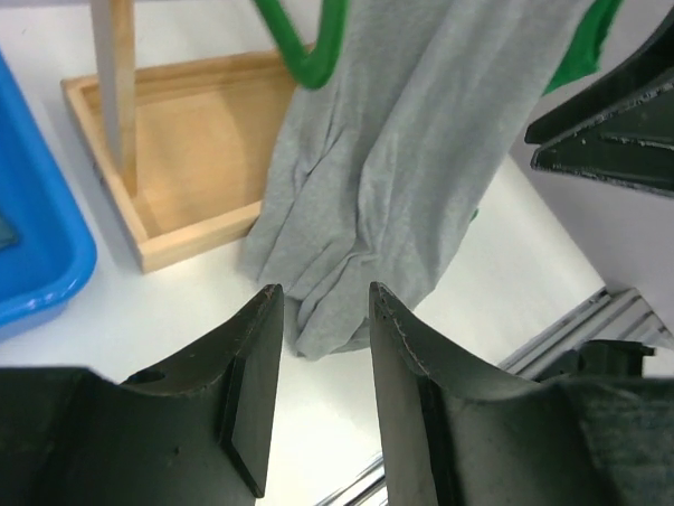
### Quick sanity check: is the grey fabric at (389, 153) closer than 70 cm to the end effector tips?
Yes

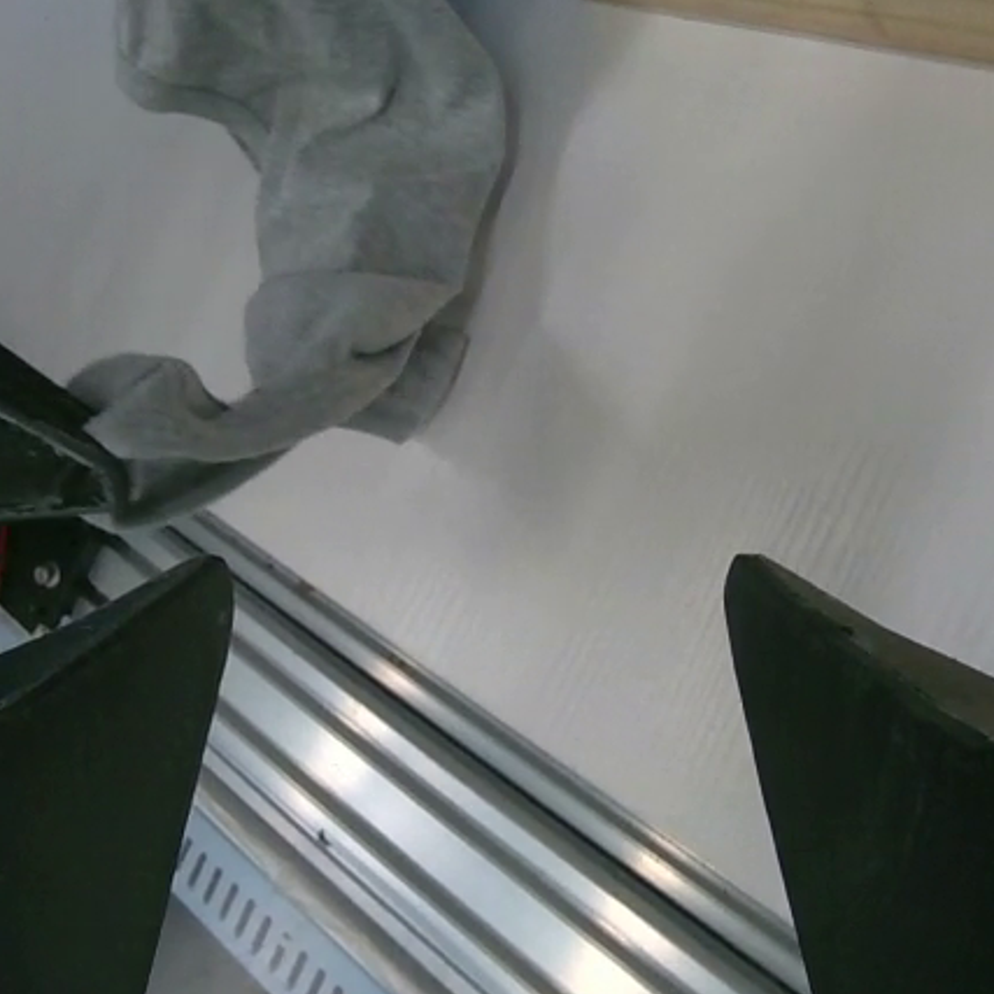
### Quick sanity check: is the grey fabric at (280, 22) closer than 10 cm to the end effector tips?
No

